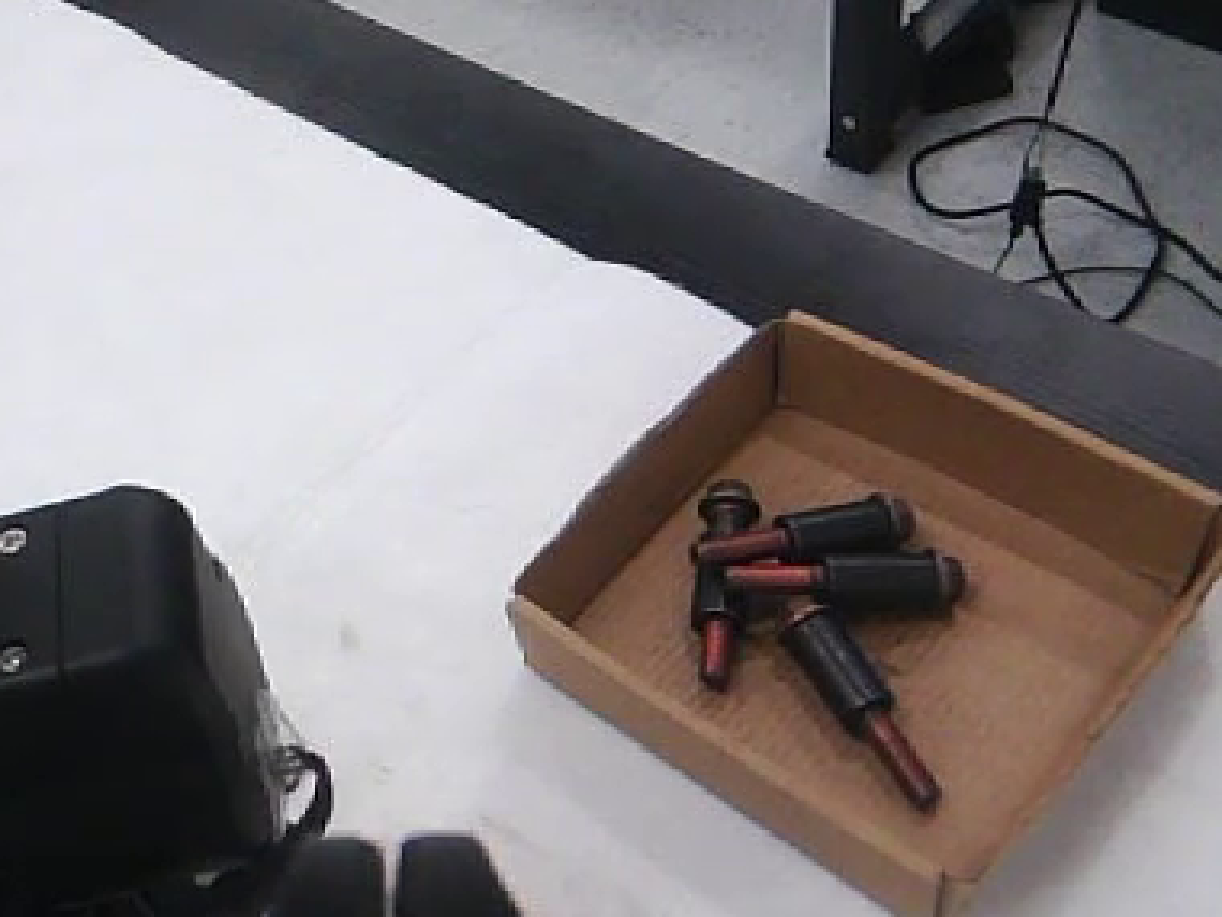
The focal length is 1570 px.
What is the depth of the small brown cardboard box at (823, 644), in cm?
51.7
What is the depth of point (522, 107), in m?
0.705
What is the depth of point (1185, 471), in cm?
52.5
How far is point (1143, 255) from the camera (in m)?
1.510
